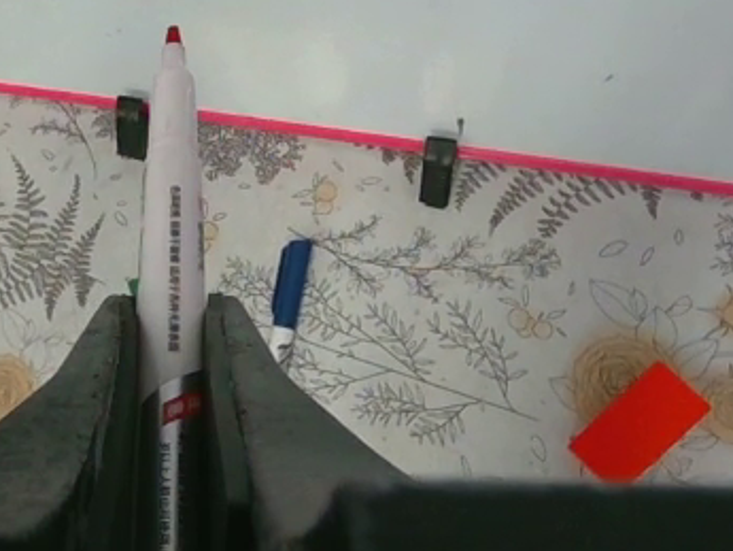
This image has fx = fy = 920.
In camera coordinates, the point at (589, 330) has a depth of 419 mm.
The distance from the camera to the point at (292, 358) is 433 mm.
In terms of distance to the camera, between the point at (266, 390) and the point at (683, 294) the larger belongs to the point at (683, 294).
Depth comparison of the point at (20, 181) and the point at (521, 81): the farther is the point at (20, 181).
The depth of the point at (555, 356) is 418 mm.
